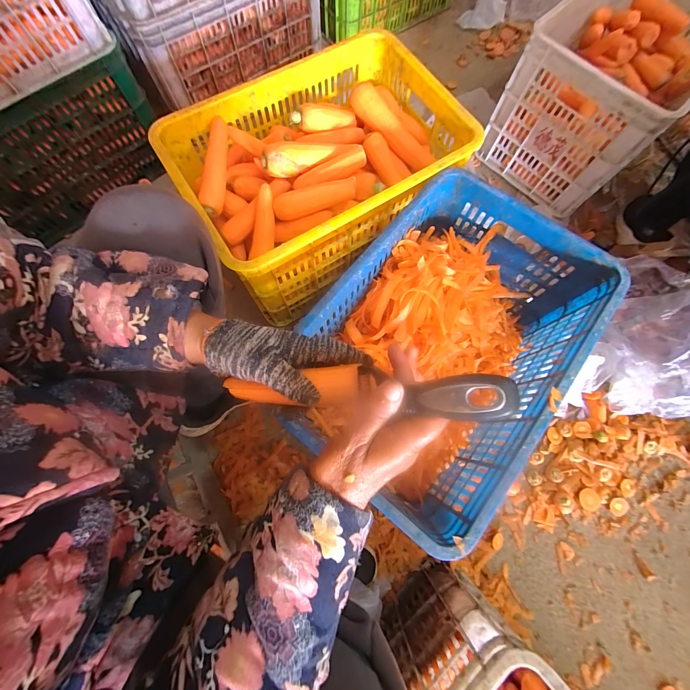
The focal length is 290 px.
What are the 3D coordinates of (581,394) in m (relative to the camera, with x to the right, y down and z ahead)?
(0.523, 0.109, 0.650)

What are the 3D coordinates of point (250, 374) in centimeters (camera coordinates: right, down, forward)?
(-8.2, 2.6, 25.6)

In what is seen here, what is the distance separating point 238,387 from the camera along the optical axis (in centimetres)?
28.5

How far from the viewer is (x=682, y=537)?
1.864ft

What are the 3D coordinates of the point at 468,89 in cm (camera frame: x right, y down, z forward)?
(39.5, -81.1, 93.7)

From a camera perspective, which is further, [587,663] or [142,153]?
[142,153]

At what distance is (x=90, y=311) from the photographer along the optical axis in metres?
0.267

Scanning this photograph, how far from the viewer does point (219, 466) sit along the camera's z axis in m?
0.634

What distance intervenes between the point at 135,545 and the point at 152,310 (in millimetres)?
225

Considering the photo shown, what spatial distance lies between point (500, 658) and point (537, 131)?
961 millimetres

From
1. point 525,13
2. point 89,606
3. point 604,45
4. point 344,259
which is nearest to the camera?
point 89,606

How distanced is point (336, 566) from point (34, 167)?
3.158 ft

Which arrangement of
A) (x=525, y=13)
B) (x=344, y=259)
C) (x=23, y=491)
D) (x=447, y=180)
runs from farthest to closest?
(x=525, y=13) → (x=344, y=259) → (x=447, y=180) → (x=23, y=491)

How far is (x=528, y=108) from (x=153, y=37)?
83.3 centimetres

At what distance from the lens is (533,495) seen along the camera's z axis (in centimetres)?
60.9

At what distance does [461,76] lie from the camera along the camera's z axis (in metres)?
0.947

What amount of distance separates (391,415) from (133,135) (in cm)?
93.9

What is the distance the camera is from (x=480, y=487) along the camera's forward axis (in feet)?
1.309

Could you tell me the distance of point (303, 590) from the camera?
0.657 feet

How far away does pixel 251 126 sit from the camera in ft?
1.978

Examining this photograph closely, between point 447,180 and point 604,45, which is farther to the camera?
point 604,45

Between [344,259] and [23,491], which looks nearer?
[23,491]

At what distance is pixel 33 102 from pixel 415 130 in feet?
2.442
